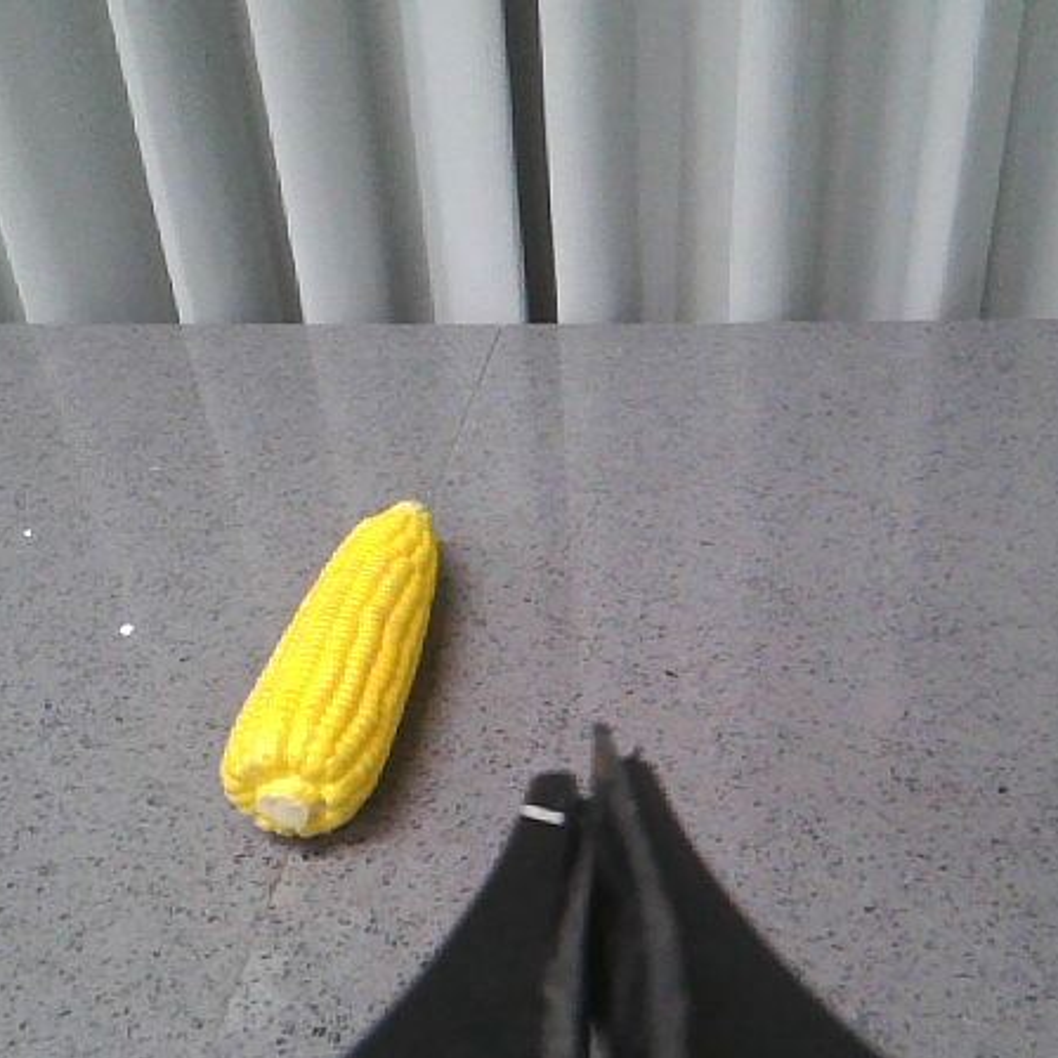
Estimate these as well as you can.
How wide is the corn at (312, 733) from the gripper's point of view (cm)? 4.8 centimetres
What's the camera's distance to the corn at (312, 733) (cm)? 37.0 centimetres
